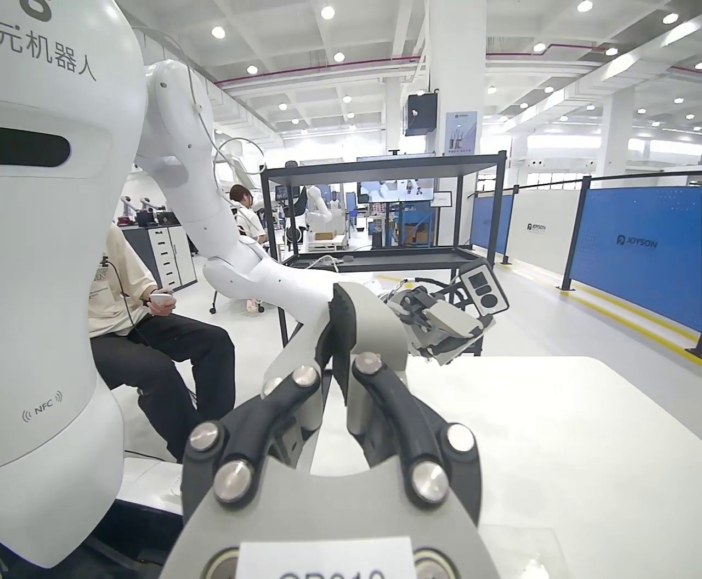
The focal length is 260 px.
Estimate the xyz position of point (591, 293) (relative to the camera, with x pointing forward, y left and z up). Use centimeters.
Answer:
(151.7, -142.1, -10.5)

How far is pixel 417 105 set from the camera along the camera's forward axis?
224.4 centimetres

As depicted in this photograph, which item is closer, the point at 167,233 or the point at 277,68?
the point at 167,233

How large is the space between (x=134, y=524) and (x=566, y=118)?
4434mm

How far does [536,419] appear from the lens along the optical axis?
40.1cm

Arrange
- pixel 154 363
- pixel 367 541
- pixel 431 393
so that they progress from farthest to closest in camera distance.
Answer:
pixel 154 363 > pixel 431 393 > pixel 367 541

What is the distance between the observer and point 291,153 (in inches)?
180.79

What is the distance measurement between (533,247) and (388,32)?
2.818 metres

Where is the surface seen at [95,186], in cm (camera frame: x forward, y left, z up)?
(21.6, 21.1, 7.4)

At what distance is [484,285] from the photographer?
30.9cm

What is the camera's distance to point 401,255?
3.302ft

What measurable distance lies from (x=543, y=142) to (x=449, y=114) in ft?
5.471

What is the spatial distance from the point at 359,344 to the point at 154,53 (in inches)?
148.37

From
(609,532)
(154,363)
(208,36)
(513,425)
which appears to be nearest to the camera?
(609,532)

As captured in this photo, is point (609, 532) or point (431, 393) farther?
point (431, 393)

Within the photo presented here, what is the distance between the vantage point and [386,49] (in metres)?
3.278

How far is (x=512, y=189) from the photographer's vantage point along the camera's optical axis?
76.43 inches

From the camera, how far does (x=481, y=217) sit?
2.213m

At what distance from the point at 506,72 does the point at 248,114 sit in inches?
135.55

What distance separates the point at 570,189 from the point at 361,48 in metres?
3.093

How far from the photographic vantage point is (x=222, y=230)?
0.441 meters

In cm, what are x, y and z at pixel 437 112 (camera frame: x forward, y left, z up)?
(225.0, -76.1, 137.0)

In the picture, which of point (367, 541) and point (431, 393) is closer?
point (367, 541)
